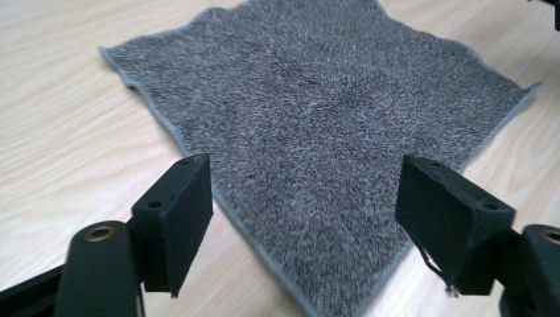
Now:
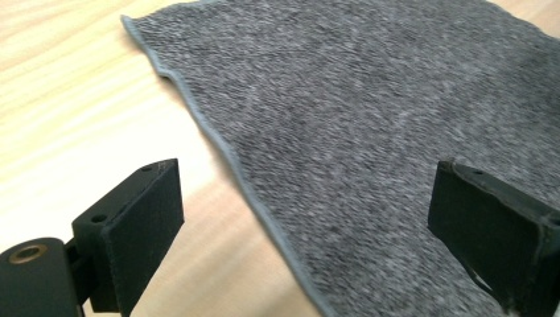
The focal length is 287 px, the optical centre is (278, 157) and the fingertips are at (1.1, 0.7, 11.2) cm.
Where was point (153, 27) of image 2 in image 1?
[123, 53]
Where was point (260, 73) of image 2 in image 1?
[204, 80]
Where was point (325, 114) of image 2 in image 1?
[251, 104]
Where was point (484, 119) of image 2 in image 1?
[384, 105]
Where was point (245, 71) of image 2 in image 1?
[192, 80]
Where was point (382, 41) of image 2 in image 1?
[299, 50]
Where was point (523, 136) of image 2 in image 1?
[413, 116]
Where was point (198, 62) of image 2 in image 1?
[157, 76]
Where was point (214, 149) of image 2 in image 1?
[164, 130]
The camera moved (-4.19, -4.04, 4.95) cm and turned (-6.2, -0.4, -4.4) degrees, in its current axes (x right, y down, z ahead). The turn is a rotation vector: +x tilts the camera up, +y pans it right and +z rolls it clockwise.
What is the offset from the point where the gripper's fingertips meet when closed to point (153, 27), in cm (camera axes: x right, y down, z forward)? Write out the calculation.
Same point in image 1: (123, 53)
Lens distortion: small
Without the rotation = (123, 53) rotated by (6.2, 0.4, 4.4) degrees = (128, 4)
Shift in x = 128 − 153 = -25 px
Pixels from centre = 128 − 278 = -150 px
Depth = (focal length × move right − pixels from centre × move ahead) ÷ shift = (287 × (-4.19) − (-150) × 4.95) ÷ (-25) = (-1202.53 − (-742.5)) ÷ (-25) = -460.03 ÷ (-25) = 18.4 cm
Right of the camera = (x − centre x) × depth ÷ focal length = (153 − 278) × 18.4 ÷ 287 = -8.0 cm
Down from the camera = (y − centre y) × depth ÷ focal length = (27 − 157) × 18.4 ÷ 287 = -8.3 cm
Offset = (right, down, depth) − fingertips = (-8.0, -8.3, 18.4) − (1.1, 0.7, 11.2) = (-9.1, -9.0, 7.2) cm
Between the fingers? no
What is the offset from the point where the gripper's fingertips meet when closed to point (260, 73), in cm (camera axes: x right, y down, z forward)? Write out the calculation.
Same point in image 1: (204, 80)
Lens distortion: small
Without the rotation = (204, 80) rotated by (6.2, 0.4, 4.4) degrees = (211, 40)
Shift in x = 211 − 260 = -49 px
Pixels from centre = 211 − 278 = -67 px
Depth = (focal length × move right − pixels from centre × move ahead) ÷ shift = (287 × (-4.19) − (-67) × 4.95) ÷ (-49) = (-1202.53 − (-331.65)) ÷ (-49) = -870.88 ÷ (-49) = 17.8 cm
Right of the camera = (x − centre x) × depth ÷ focal length = (260 − 278) × 17.8 ÷ 287 = -1.1 cm
Down from the camera = (y − centre y) × depth ÷ focal length = (73 − 157) × 17.8 ÷ 287 = -5.2 cm
Offset = (right, down, depth) − fingertips = (-1.1, -5.2, 17.8) − (1.1, 0.7, 11.2) = (-2.2, -5.9, 6.6) cm
Between the fingers? no
